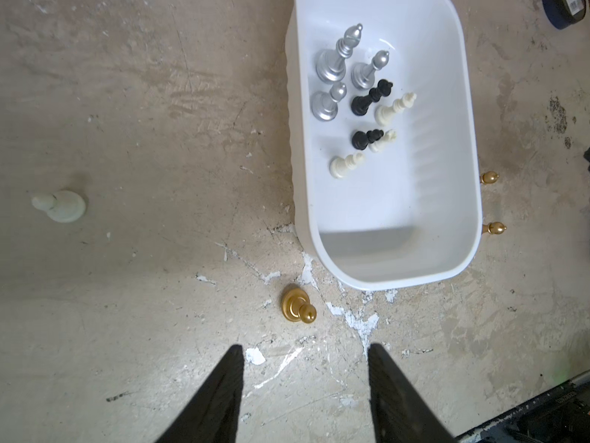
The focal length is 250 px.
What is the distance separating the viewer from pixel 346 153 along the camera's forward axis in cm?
24.6

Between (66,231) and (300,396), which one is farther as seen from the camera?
(300,396)

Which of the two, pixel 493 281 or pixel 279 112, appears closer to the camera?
pixel 279 112

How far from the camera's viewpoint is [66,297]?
0.174 meters

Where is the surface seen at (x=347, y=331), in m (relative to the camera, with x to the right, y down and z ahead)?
(0.049, 0.096, 0.238)

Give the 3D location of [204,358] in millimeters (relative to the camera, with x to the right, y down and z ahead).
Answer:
(-68, 97, 198)

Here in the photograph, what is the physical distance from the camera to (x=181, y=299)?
0.195 meters

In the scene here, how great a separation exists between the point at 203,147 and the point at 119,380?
165mm

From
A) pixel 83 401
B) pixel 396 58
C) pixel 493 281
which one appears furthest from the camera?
pixel 493 281

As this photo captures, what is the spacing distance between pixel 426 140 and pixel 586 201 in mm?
377

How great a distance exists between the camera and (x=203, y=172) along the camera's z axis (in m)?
0.205

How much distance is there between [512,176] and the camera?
33.2cm

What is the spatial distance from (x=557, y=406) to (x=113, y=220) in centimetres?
54.1

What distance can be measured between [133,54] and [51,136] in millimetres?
78

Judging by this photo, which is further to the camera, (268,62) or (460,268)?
(268,62)

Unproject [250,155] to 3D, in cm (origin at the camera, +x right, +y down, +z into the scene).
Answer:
(-3.7, -5.3, 21.8)

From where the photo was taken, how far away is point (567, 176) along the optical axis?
37.9 cm

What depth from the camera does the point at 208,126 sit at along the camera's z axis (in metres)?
0.208

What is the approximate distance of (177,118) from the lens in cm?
20.1

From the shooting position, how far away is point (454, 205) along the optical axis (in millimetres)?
230

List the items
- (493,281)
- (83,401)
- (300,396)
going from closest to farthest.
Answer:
1. (83,401)
2. (300,396)
3. (493,281)

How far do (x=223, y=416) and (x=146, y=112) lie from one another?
198mm

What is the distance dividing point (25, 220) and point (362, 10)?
30.7 centimetres
